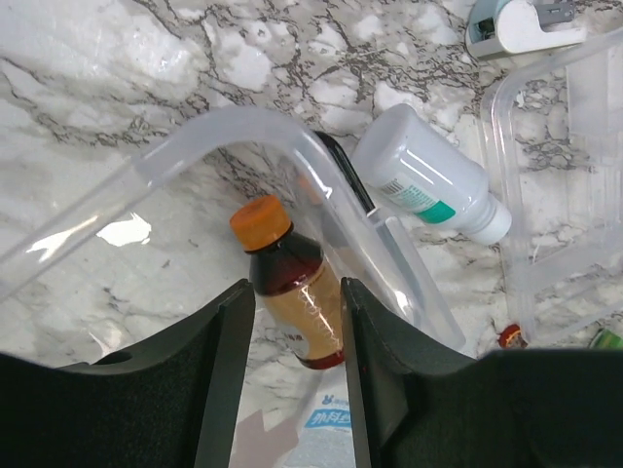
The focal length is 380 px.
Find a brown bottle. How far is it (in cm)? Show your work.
Pixel: (297, 285)
Edge pixels: (253, 201), (337, 364)
Size in the image = √((337 - 253)² + (364 - 201)²) = 183 px
Physical size ≈ 9.8 cm
Depth = focal length · physical size / size in the image = 380 · 9.8 / 183 = 20.3 cm
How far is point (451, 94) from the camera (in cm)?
22.9
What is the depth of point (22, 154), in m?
0.183
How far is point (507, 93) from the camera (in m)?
0.238
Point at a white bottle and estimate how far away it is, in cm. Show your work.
Pixel: (401, 158)
Edge pixels: (411, 211), (460, 153)
Size in the image = √((460 - 411)² + (211 - 153)²) = 76 px
Physical size ≈ 3.9 cm
Depth = focal length · physical size / size in the image = 380 · 3.9 / 76 = 19.5 cm
